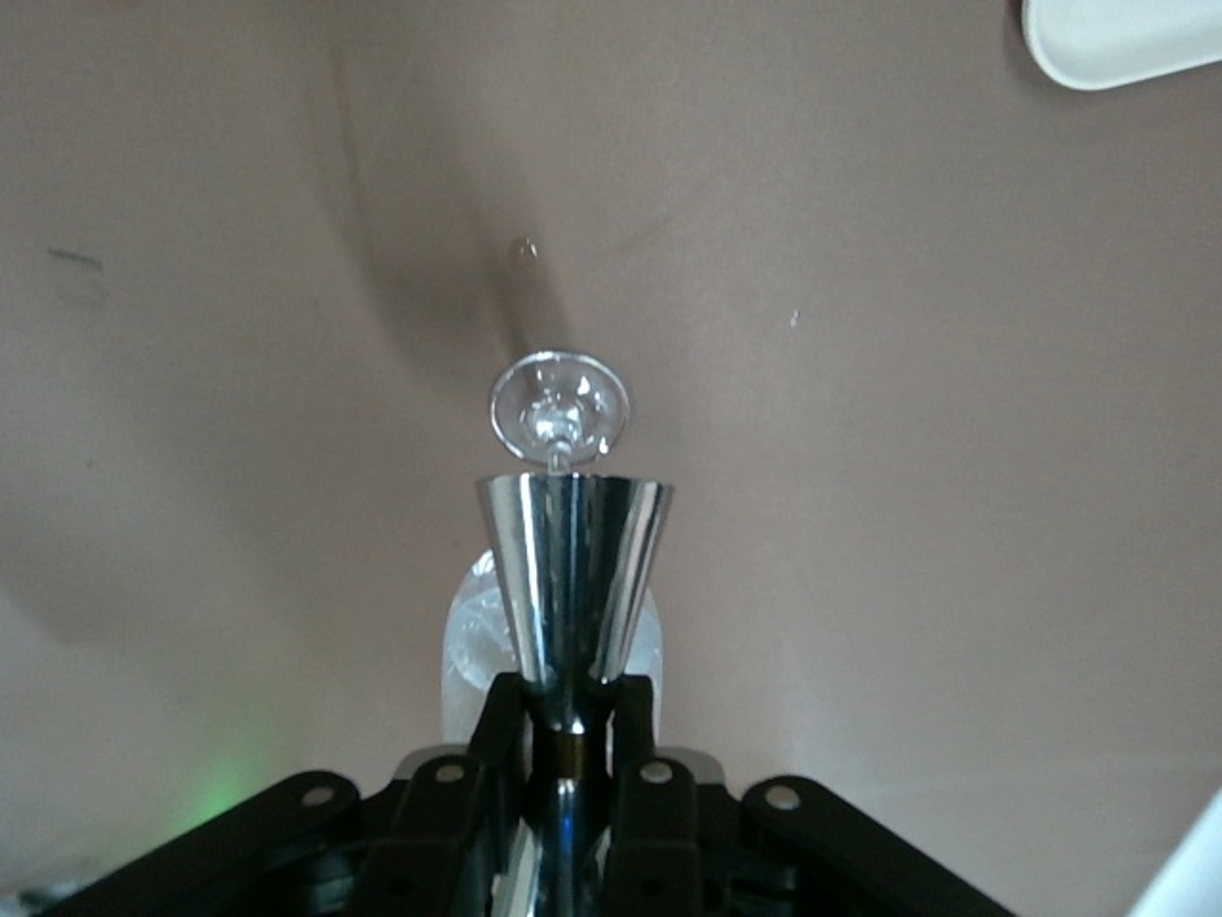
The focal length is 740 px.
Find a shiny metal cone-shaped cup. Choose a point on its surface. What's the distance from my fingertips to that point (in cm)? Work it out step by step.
Where the fingertips would meet: pixel (570, 746), depth ≈ 16.4 cm
Shiny metal cone-shaped cup: pixel (575, 535), depth ≈ 13.8 cm
Forward = object depth - fingertip depth = 13.8 - 16.4 = -2.6 cm
Right of the fingertips ≈ 0.3 cm
Down from the fingertips ≈ -4.9 cm
Distance = √(forward² + right² + down²) = √((-2.6)² + 0.3² + (-4.9)²) = 5.6 cm
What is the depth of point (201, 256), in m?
0.313
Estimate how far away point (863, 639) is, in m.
0.513
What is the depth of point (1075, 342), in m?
0.361
